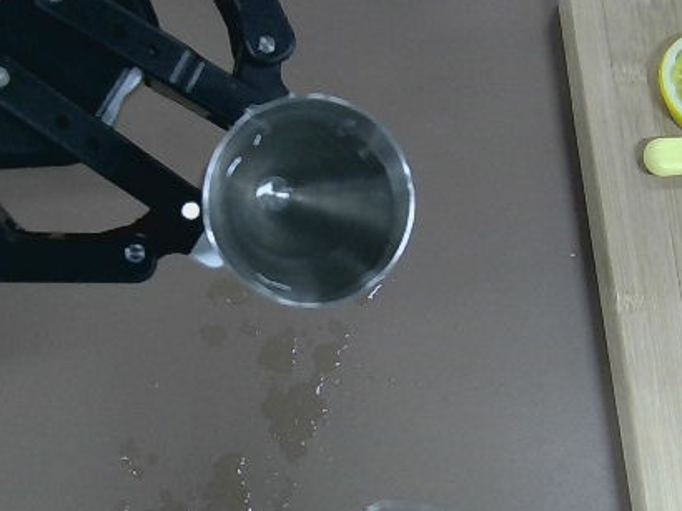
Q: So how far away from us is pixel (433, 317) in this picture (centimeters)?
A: Approximately 43.4 cm
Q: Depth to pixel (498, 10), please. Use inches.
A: Approximately 18.1 in
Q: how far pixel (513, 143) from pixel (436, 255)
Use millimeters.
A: Approximately 81 mm
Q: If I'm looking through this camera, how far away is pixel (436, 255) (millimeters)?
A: Approximately 438 mm
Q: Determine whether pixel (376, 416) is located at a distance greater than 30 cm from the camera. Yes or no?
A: Yes
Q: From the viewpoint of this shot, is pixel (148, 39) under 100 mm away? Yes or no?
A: No
